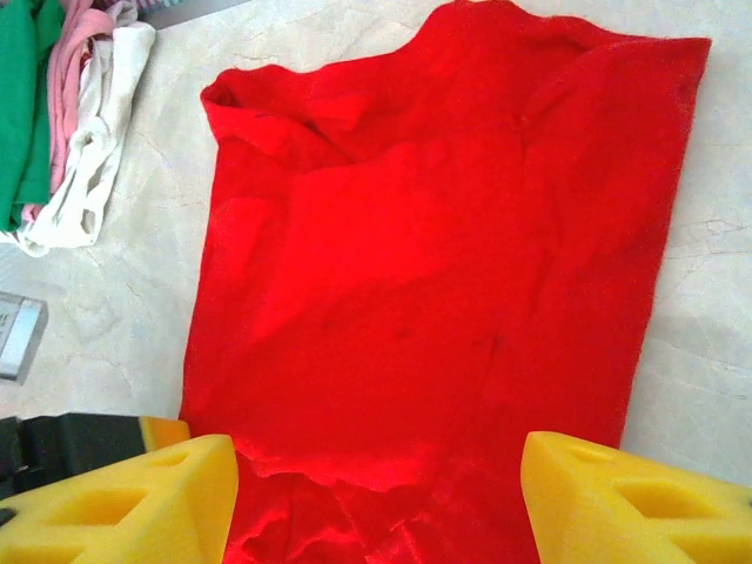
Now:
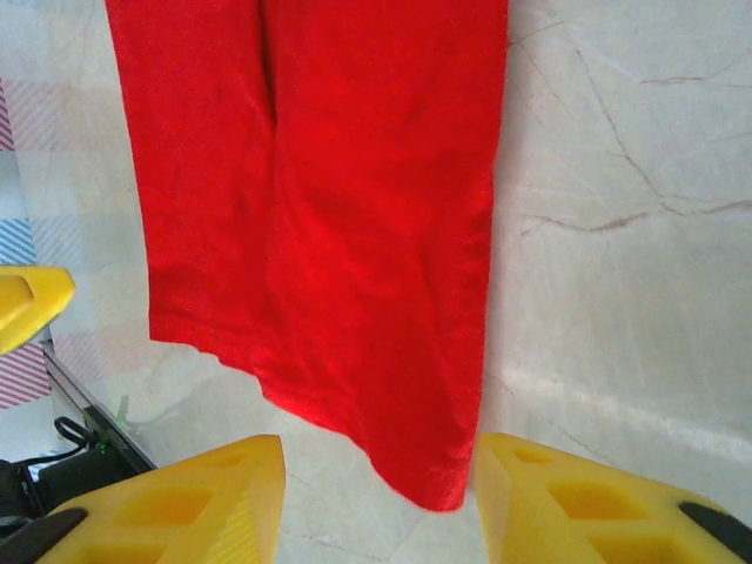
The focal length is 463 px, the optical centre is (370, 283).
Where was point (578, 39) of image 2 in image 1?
out of view
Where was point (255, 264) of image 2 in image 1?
out of view
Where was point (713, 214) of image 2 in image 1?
out of view
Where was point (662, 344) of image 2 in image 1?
out of view
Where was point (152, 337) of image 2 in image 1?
out of view
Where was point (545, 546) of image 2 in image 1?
on the gripper
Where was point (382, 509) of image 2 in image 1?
out of view
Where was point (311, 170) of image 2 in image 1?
out of view
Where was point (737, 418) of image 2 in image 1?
out of view
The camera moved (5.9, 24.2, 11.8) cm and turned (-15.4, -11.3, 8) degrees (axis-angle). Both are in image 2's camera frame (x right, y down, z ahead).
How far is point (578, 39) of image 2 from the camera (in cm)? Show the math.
Same point in image 1: out of view, so can't triangulate
Depth by eye ~ 10.6 cm
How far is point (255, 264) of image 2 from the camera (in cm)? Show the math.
Same point in image 1: out of view, so can't triangulate
Depth by eye ~ 21.1 cm
